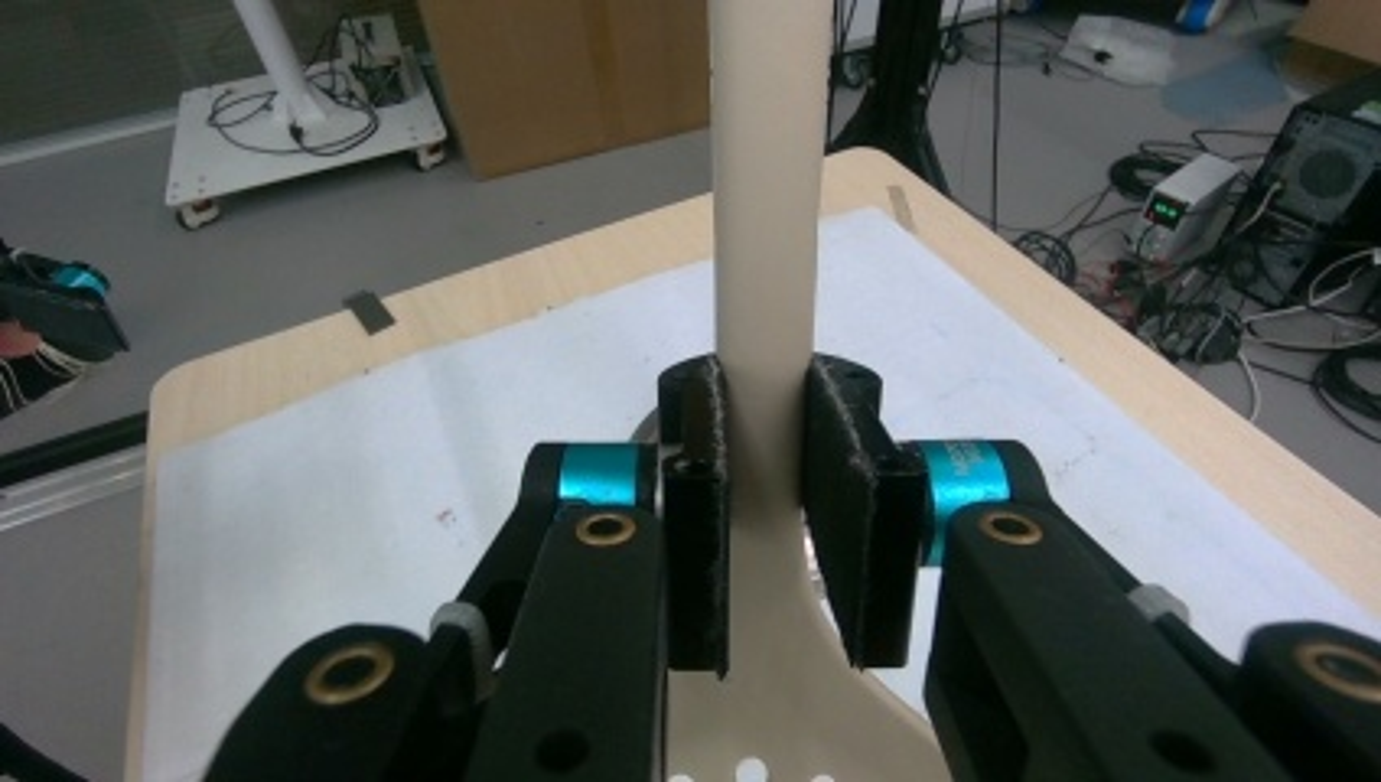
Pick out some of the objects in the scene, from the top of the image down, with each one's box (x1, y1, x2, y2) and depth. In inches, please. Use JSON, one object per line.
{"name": "cardboard box", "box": [420, 0, 710, 179], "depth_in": 67.3}
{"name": "black tripod stand", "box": [827, 0, 948, 196], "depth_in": 48.2}
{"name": "white wheeled base", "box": [166, 52, 446, 228], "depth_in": 69.5}
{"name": "black computer tower", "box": [1225, 72, 1381, 306], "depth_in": 49.0}
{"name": "white power supply box", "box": [1130, 153, 1241, 261], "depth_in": 54.1}
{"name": "white paper sheet", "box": [143, 212, 1381, 779], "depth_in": 15.1}

